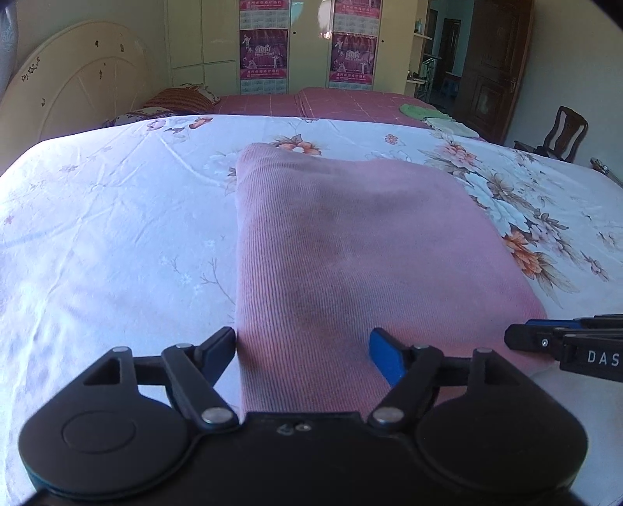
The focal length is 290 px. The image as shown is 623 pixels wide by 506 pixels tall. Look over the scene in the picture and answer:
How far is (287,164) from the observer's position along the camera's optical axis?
254 millimetres

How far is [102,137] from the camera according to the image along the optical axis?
38.3 centimetres

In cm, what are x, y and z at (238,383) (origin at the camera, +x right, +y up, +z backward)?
(-4.0, -7.3, -16.3)

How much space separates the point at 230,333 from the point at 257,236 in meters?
0.068

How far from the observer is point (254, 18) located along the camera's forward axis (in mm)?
1633

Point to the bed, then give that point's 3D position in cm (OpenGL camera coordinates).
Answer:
(97, 233), at (-21.0, 3.1, -23.8)

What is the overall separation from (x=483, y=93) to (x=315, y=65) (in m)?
2.029

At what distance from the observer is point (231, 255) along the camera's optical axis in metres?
0.236

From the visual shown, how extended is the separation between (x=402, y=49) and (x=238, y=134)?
8.203ft

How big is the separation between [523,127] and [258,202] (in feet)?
10.860

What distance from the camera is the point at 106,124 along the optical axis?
969mm

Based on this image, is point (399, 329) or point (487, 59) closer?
point (399, 329)

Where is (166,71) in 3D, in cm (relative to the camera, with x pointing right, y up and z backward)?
(-108.6, 151.3, -170.7)

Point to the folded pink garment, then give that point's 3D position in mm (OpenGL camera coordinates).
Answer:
[350,253], at (30, 7, -191)

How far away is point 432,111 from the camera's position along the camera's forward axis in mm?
1453

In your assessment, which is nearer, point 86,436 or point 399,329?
point 86,436

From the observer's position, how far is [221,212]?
10.85 inches

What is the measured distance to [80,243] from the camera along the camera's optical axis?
22.6 cm

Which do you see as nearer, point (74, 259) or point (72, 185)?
point (74, 259)
